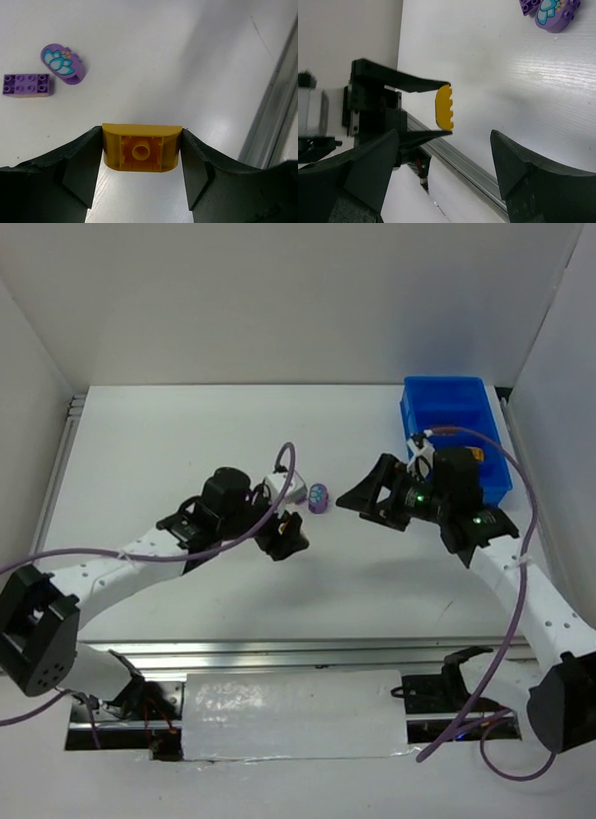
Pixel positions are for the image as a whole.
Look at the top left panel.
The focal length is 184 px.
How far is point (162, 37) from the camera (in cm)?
32.9
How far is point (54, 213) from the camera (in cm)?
7.6
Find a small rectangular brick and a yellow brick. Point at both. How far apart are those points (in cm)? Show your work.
Small rectangular brick: at (26, 85), depth ≈ 26.5 cm
Yellow brick: at (141, 147), depth ≈ 13.3 cm
Difference across the image ≈ 18.6 cm
Depth difference = 26.5 − 13.3 = 13.2 cm
Straight-line distance = √(difference across the image² + depth difference²) = √(18.6² + 13.2²) = 22.8 cm
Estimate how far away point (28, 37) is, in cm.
30.0
